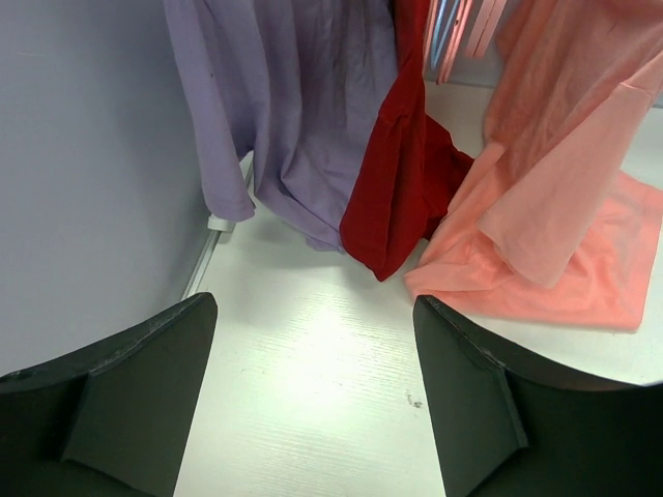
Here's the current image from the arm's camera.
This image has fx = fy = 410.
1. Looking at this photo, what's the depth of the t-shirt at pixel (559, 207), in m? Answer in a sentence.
Seen from the camera, the t-shirt at pixel (559, 207) lies at a depth of 0.341 meters.
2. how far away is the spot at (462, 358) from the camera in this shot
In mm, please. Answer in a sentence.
In camera coordinates, the spot at (462, 358) has a depth of 94 millimeters.
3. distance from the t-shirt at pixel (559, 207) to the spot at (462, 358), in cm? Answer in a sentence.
The distance of the t-shirt at pixel (559, 207) from the spot at (462, 358) is about 30.5 centimeters.
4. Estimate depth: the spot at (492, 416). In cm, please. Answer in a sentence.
The spot at (492, 416) is at a depth of 7.7 centimeters.
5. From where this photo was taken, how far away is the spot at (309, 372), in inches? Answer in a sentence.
Relative to the camera, the spot at (309, 372) sits at a depth of 18.0 inches.
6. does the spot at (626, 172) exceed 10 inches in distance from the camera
yes
